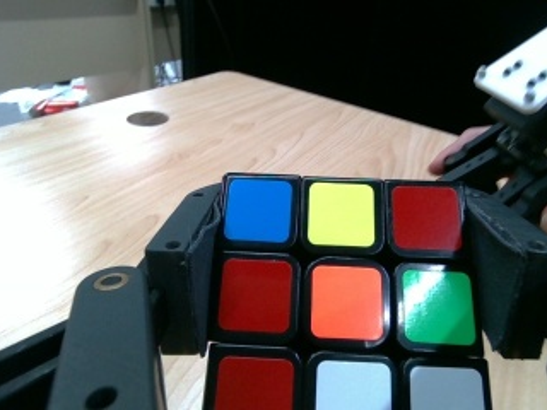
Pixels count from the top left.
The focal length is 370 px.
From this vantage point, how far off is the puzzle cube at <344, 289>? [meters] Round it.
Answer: ~0.09 m.
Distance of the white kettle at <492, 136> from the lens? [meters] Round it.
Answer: Not in view.
